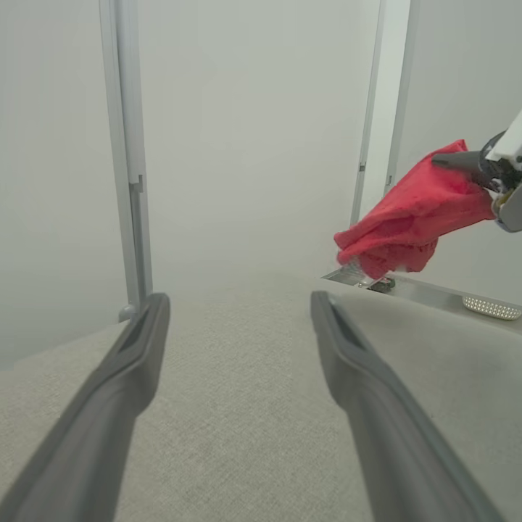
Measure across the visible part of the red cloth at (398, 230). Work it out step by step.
Physical span ≈ 14.7 cm
Edges: (359, 259), (470, 179)
Span in the image = √((470 − 359)² + (259 − 179)²) = 137 px
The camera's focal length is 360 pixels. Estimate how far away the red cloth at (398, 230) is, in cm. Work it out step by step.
Distance = focal length × physical span ÷ span in the image = 360 × 14.7 ÷ 137 = 38.6 cm
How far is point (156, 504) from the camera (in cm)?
19.5
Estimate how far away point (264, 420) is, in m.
0.258
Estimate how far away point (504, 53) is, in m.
0.960
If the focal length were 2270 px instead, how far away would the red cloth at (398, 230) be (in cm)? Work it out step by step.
Distance = focal length × physical span ÷ span in the image = 2270 × 14.7 ÷ 137 = 243.6 cm
